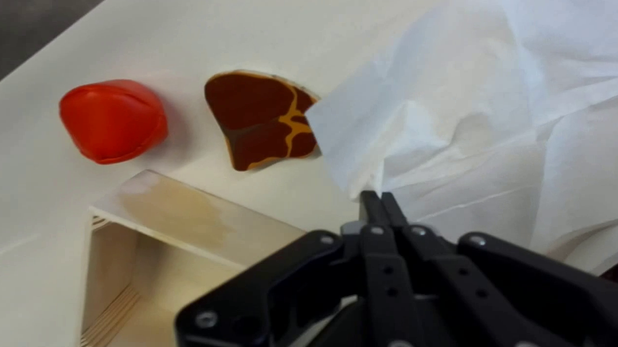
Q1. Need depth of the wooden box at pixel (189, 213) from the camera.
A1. ~241mm

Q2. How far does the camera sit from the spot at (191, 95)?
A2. ~240mm

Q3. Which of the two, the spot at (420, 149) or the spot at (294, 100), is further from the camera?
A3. The spot at (294, 100)

